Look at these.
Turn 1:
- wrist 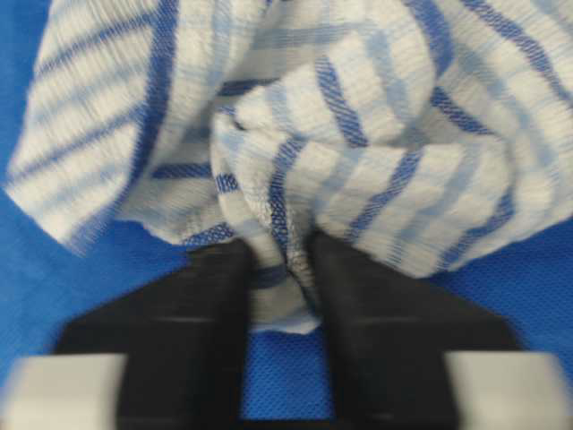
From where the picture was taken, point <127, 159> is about 125 millimeters away.
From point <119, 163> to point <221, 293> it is 40 millimeters.
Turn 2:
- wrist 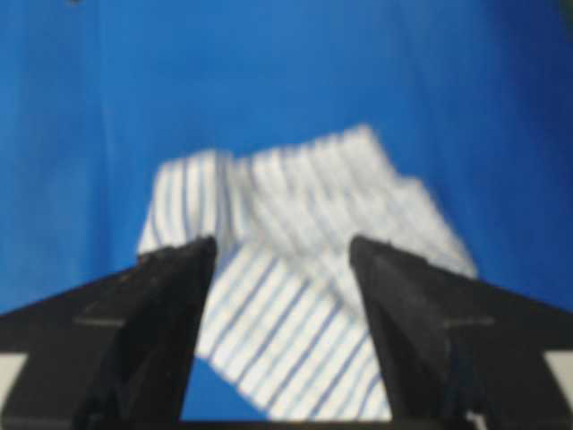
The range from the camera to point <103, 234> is 457 millimeters.
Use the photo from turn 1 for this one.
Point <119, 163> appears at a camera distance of 126 millimeters.
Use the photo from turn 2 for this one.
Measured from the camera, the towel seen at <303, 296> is 411 millimeters away.
